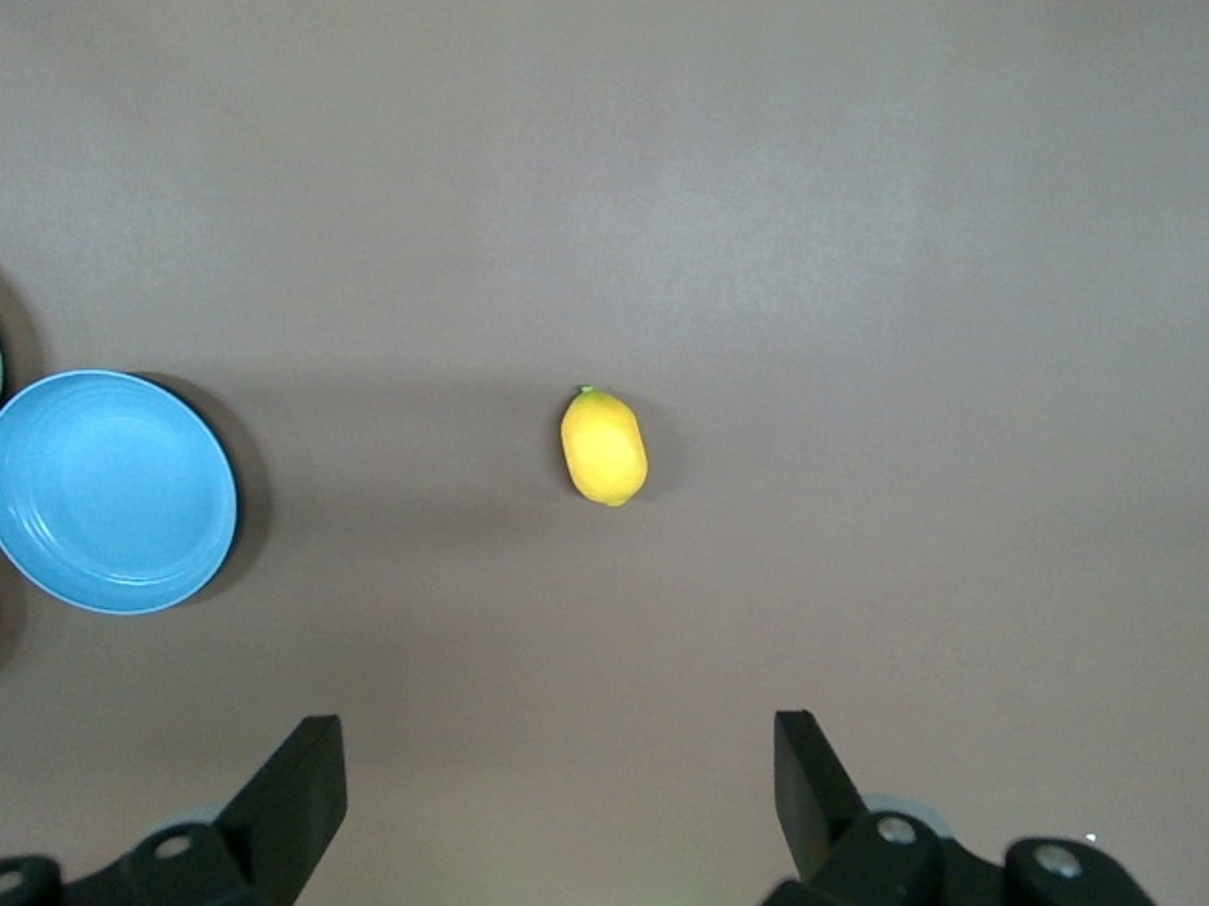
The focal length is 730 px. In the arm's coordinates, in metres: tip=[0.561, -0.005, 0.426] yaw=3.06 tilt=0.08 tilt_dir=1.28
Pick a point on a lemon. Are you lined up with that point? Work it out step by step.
Lemon: pixel (601, 438)
Going straight down, the gripper lands at: (597, 440)
Gap right in the image ≈ 0.003 m
Gap up in the image ≈ 0.001 m
Image right, in the arm's axes = (cos(yaw), sin(yaw)) = (cos(3.06), sin(3.06)) = (-0.997, 0.082)
Image up, in the arm's axes = (-sin(yaw), cos(yaw)) = (-0.082, -0.997)
Move = gap right × image right + gap up × image up = 0.003 × (-0.997, 0.082) + 0.001 × (-0.082, -0.997) = (-0.003, -0.001) m
New position = tip + move = (0.561, -0.005) + (-0.003, -0.001) = (0.558, -0.006) m
Distance to move = √((-0.003)² + (-0.001)²) = 0.003 m
Lined up (within 0.02 m)? 0.003 < 0.02, so yes
